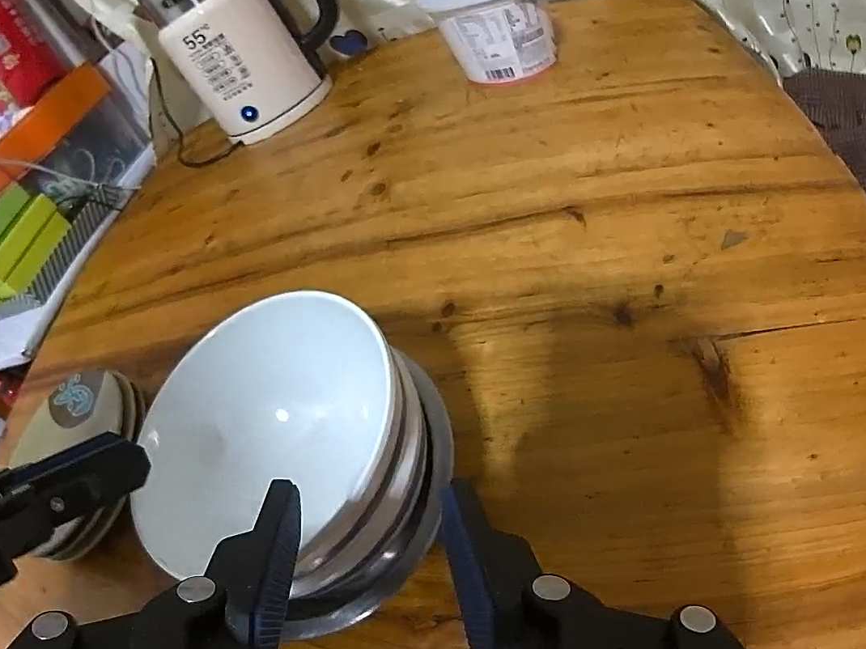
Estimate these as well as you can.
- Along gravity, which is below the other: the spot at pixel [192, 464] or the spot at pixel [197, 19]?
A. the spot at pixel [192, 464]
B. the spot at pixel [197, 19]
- A.
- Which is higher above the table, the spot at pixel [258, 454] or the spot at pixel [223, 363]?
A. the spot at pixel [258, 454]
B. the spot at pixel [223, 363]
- B.
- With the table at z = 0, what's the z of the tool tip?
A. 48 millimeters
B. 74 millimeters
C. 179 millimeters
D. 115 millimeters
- B.
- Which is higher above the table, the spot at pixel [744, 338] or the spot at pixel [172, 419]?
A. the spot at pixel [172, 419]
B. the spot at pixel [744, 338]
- A.
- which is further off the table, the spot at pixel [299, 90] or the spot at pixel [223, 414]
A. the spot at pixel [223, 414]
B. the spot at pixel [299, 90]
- A.
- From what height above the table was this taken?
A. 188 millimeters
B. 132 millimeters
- A.
